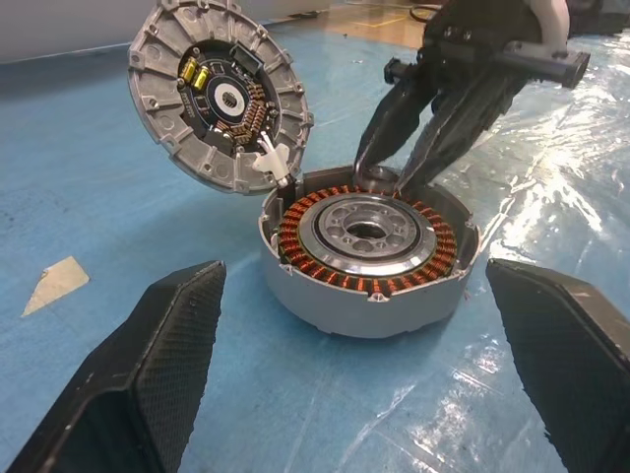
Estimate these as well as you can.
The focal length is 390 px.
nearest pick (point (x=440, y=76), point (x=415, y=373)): point (x=415, y=373)
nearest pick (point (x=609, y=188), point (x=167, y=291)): point (x=167, y=291)
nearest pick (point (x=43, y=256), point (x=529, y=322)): point (x=529, y=322)
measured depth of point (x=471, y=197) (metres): 0.24
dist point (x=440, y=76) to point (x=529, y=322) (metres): 0.15
